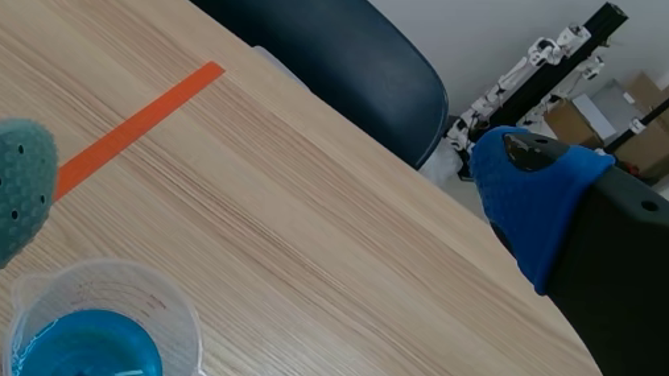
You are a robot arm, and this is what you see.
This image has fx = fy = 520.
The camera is 0.353 metres above the table.
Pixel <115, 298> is 0.053 metres above the table.
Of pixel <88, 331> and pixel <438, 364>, pixel <88, 331> is higher.
